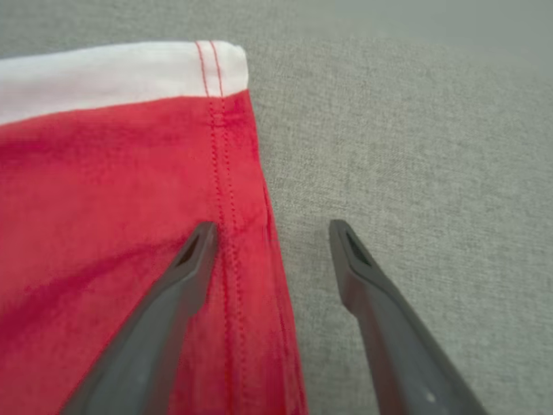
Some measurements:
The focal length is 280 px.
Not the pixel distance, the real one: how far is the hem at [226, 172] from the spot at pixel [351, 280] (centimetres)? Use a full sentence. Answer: A string stretched from the hem at [226, 172] to the spot at pixel [351, 280] would measure 6.0 cm.
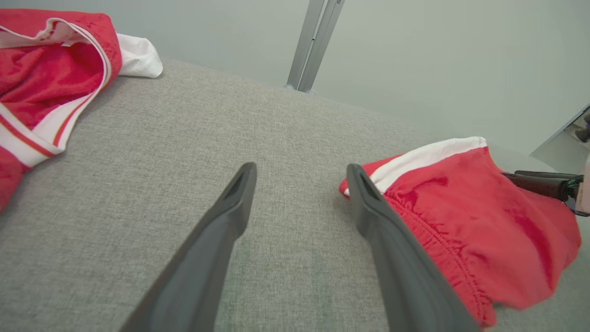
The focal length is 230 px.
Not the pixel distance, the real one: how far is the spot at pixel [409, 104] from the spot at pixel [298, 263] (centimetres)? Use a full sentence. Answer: A string stretched from the spot at pixel [409, 104] to the spot at pixel [298, 263] would measure 70.6 cm.
